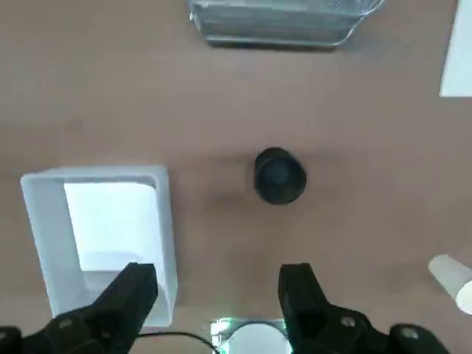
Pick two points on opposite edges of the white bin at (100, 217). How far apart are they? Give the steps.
True size: about 25.3 cm
Edges: (38, 253), (173, 242)
Apparent size = sqrt((173 - 38)^2 + (253 - 242)^2) = 135 px
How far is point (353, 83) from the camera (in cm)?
53.2
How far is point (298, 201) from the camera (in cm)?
59.9
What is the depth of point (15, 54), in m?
0.526
